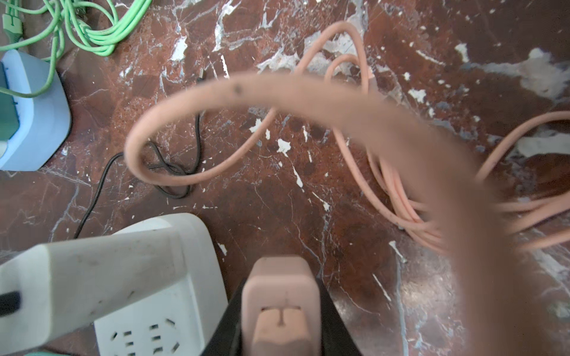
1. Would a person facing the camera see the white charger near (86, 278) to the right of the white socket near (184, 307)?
Yes
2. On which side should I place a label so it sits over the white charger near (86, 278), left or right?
Left
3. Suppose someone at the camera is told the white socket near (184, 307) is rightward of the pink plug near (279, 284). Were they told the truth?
No
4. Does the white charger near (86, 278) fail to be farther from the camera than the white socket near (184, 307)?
Yes
